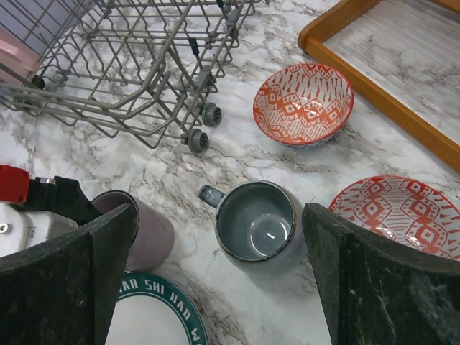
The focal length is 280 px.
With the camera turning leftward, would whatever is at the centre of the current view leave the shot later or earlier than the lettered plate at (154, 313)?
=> earlier
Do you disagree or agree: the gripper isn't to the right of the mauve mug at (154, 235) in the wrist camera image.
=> disagree
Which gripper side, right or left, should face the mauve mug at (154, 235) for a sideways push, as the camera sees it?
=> left
